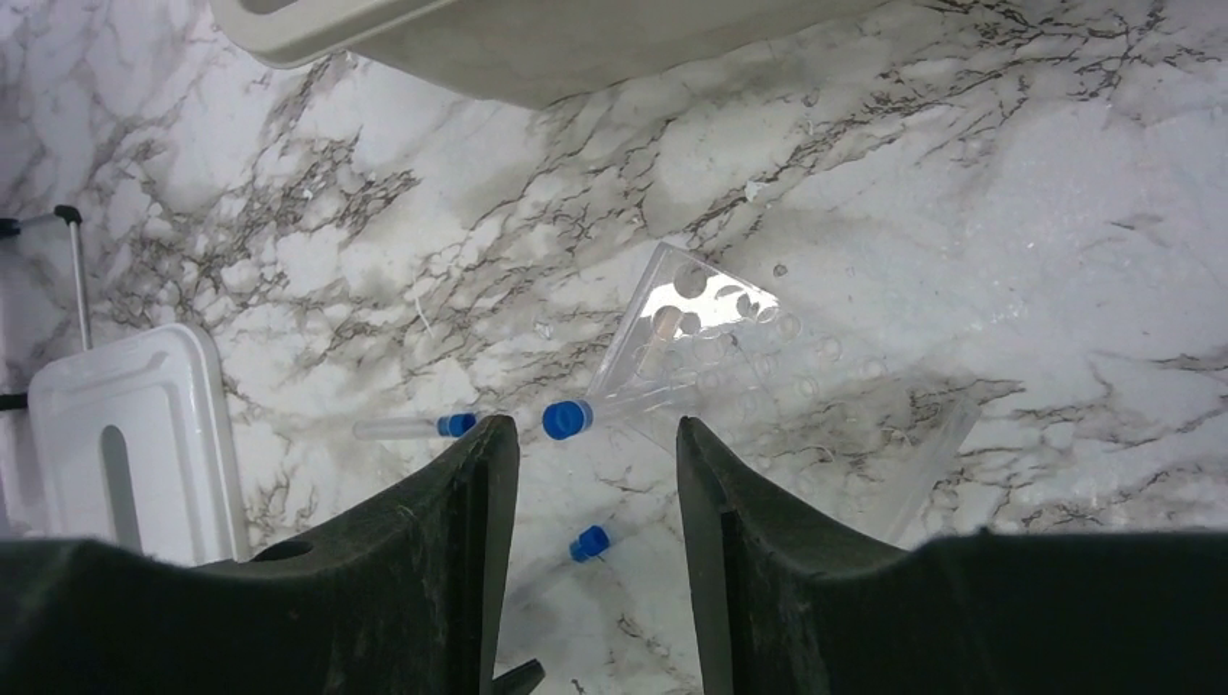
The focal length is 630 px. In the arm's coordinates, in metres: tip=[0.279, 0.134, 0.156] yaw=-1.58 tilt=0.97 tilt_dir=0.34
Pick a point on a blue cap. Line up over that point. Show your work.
Blue cap: pixel (569, 413)
Where the gripper would land: (752, 396)
Error right in the image ≈ -0.042 m
Error up in the image ≈ -0.001 m
Image right, in the arm's axes = (cos(yaw), sin(yaw)) = (cos(-1.58), sin(-1.58)) = (-0.009, -1.000)
Image up, in the arm's axes = (-sin(yaw), cos(yaw)) = (1.000, -0.009)
Move = error right · image right + error up · image up = -0.042 · (-0.009, -1.000) + (-0.001) · (1.000, -0.009) = (-0.001, 0.042) m
Target = tip + move = (0.279, 0.134) + (-0.001, 0.042) = (0.278, 0.176) m
Length of the move = √((-0.001)² + 0.042²) = 0.042 m
Lined up before the move (within 0.02 m)? 0.042 ≥ 0.02, so no
